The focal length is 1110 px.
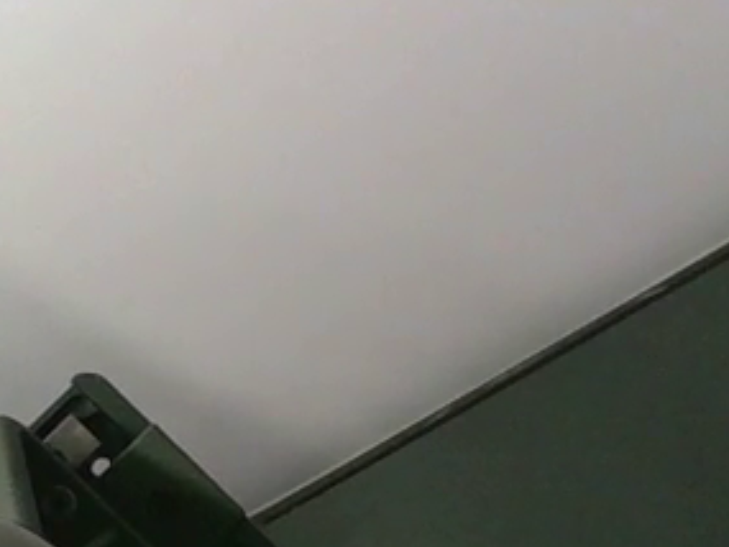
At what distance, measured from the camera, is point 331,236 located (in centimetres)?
78.3

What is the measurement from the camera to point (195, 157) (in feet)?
2.366

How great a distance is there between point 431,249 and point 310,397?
14.3 centimetres

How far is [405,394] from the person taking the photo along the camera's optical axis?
866mm

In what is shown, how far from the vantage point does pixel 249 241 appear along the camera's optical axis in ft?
2.498

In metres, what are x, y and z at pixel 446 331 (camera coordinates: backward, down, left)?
(-0.853, 0.045, -0.063)

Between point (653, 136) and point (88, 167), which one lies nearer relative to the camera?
point (88, 167)

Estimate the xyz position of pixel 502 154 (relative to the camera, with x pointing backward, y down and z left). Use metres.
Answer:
(-0.809, -0.084, -0.099)

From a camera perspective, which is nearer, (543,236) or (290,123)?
(290,123)

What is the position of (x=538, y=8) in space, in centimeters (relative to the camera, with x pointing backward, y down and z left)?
(-77.3, -17.9, -11.8)

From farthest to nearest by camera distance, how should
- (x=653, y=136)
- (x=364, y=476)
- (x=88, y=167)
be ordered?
(x=653, y=136) → (x=364, y=476) → (x=88, y=167)

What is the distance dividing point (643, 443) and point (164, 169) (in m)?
0.355

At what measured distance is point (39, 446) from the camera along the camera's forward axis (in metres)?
0.195

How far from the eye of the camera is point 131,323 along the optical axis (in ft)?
2.470

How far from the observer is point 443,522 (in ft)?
2.347

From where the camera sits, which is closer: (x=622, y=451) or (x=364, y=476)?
(x=622, y=451)

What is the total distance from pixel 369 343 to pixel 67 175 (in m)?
0.260

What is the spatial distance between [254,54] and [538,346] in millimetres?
342

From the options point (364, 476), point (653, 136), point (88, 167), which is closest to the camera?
point (88, 167)

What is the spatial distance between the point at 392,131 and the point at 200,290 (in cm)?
17.0

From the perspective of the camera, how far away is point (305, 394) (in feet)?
2.725

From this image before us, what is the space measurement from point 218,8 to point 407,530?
0.352 meters

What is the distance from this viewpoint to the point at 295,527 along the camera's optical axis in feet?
2.501
